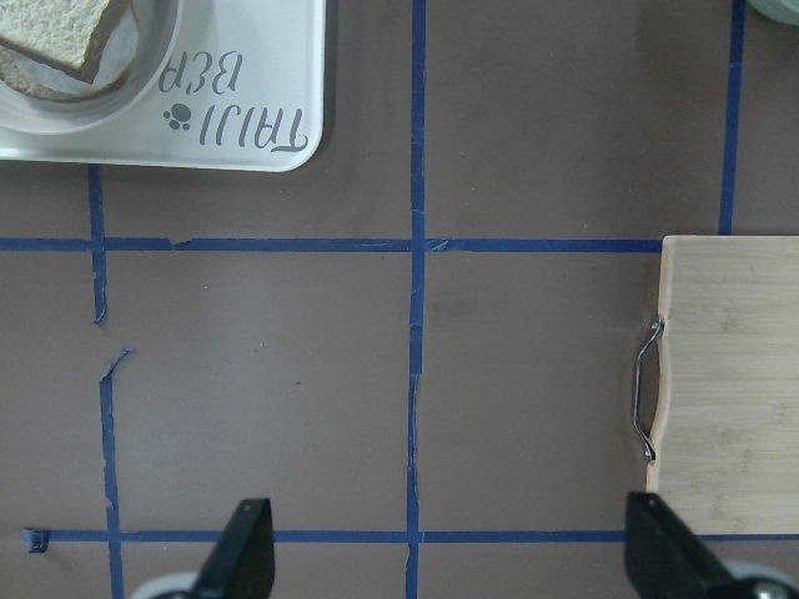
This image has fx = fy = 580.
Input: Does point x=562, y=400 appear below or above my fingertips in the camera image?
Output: above
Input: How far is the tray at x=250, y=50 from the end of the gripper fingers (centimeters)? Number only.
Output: 38.0
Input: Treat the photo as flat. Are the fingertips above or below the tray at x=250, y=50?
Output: below
